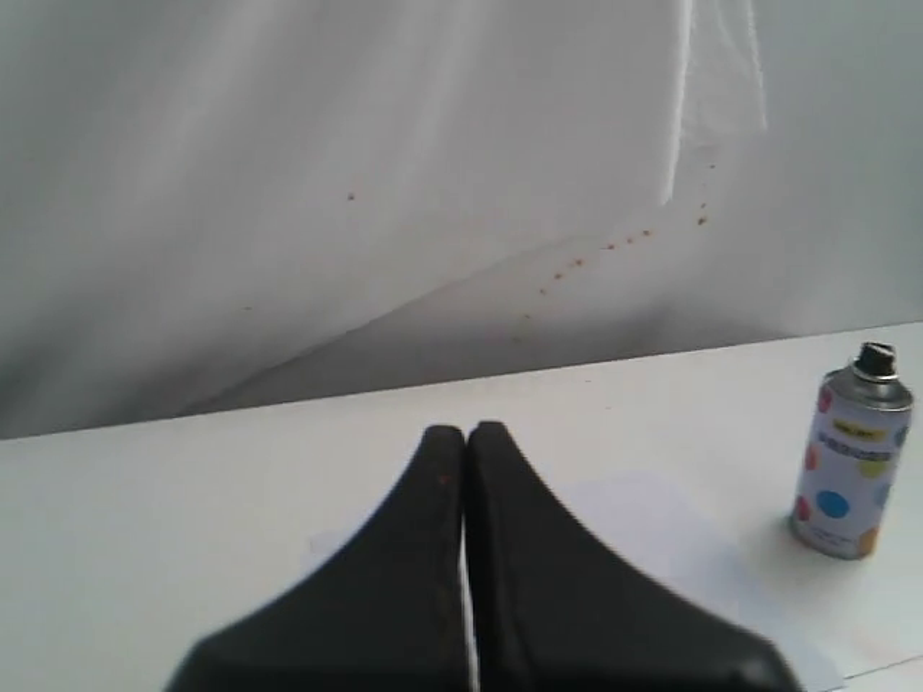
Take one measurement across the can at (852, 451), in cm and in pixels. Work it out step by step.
Real span ~ 16.5 cm
Edges: (827, 554), (880, 343)
Span in the image = sqrt((880 - 827)**2 + (554 - 343)**2) = 218 px
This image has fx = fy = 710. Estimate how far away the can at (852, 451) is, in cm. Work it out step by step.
Distance = focal length * real span / span in the image = 710 * 16.5 / 218 = 53.7 cm
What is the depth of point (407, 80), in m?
0.67
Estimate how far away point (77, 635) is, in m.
0.46
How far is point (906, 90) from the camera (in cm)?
85.6
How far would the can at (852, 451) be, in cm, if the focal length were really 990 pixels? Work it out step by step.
Distance = focal length * real span / span in the image = 990 * 16.5 / 218 = 74.9 cm
